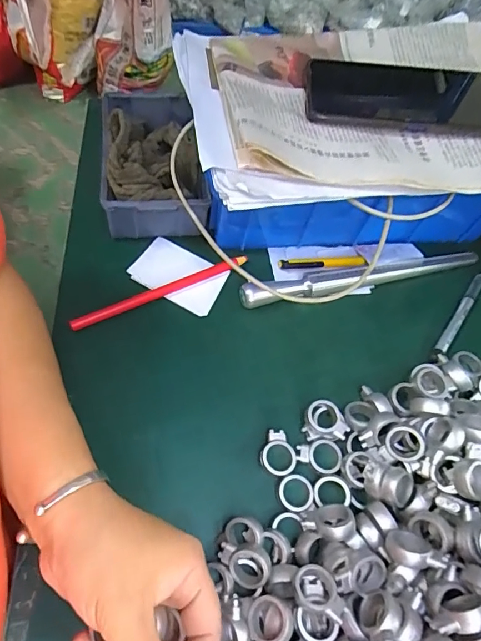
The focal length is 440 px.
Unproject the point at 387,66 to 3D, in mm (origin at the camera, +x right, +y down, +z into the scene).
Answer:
(125, -219, 396)

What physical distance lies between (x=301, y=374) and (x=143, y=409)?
0.138m

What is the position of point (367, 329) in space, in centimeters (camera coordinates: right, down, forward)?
(11.4, 0.9, 41.0)

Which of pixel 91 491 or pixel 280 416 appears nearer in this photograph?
pixel 91 491

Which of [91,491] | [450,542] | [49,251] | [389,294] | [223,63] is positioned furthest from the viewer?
[49,251]

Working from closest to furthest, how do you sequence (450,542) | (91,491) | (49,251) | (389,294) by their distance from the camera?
(91,491) → (450,542) → (389,294) → (49,251)

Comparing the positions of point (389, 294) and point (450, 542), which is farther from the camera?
point (389, 294)

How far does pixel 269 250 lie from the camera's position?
0.430 metres

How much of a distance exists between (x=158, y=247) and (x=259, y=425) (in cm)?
19.3

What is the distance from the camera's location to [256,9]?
161.4 centimetres

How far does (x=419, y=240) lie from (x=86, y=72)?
1679 mm

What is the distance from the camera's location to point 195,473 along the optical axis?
334mm

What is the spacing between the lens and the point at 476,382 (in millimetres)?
383

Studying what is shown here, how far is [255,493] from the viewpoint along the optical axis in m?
0.326

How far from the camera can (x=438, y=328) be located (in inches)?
16.21

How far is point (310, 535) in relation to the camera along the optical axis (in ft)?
0.990

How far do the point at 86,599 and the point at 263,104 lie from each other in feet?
1.162

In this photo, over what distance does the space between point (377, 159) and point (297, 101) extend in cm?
8.7

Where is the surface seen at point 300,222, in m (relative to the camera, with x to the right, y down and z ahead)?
(0.052, -0.087, 0.396)

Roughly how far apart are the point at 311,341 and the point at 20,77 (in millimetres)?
1967

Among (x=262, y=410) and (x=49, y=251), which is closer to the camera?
(x=262, y=410)

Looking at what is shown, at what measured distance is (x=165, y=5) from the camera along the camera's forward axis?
130.5cm

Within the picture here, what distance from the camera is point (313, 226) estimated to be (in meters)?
0.405
